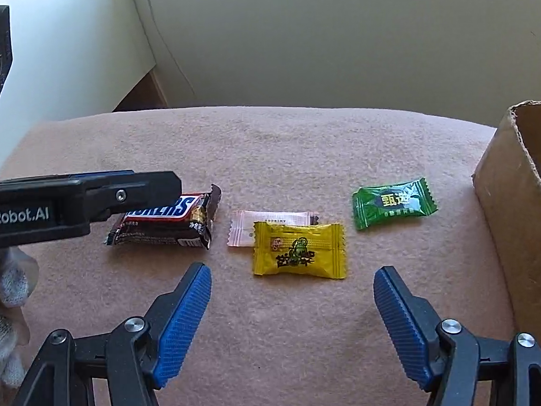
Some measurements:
Is the yellow candy at 284,248's pixel column index in the image lower than the green candy at 384,203's? Yes.
Which side of the yellow candy at 284,248, left or right in the image, would need padding to protect it from a sideways knock against the green candy at 384,203? Right.
